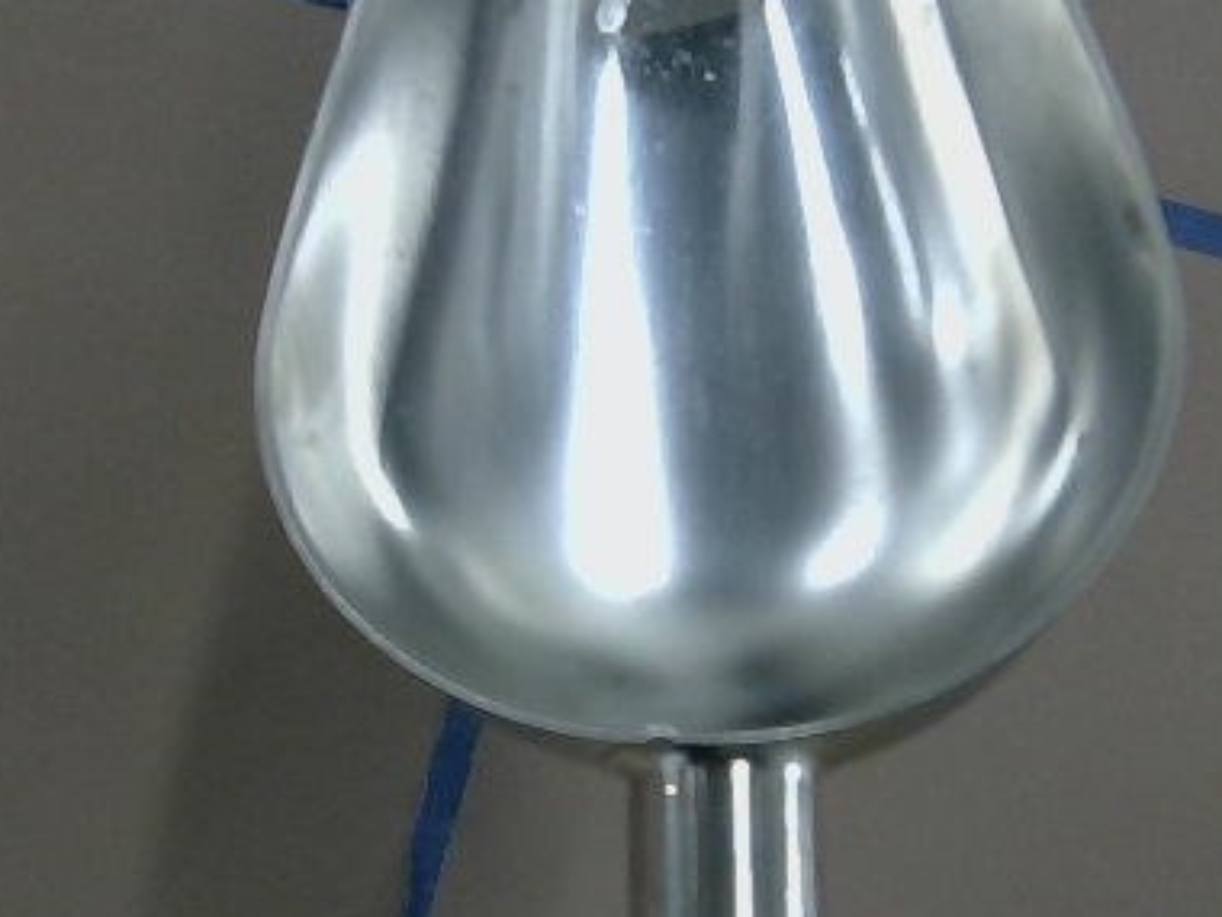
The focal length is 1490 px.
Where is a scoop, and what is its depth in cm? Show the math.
Location: (718, 333)
Endpoints: (294, 540), (1117, 540)
Span in pixels = 1117 - 294 = 823 px
Real span ~ 9.6 cm
Distance from the camera = focal length * real span / span in pixels = 1490 * 9.6 / 823 = 17.4 cm
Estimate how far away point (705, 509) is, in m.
0.173
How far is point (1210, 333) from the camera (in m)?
0.356
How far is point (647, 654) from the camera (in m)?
0.167
